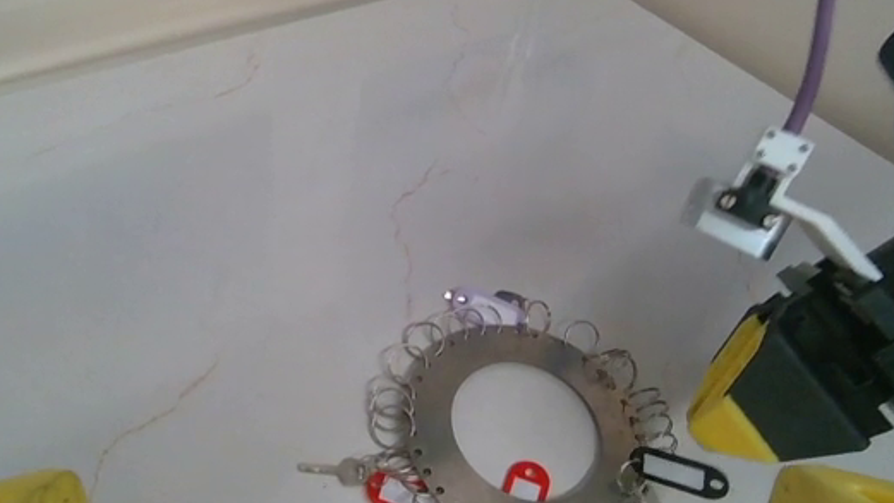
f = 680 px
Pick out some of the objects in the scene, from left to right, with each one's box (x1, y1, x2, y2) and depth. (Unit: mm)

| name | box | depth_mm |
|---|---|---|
| silver key | [297, 458, 371, 488] | 342 |
| metal ring | [367, 388, 415, 417] | 373 |
| metal ring | [367, 412, 415, 451] | 358 |
| red key tag | [501, 460, 551, 501] | 355 |
| metal ring | [597, 348, 638, 393] | 423 |

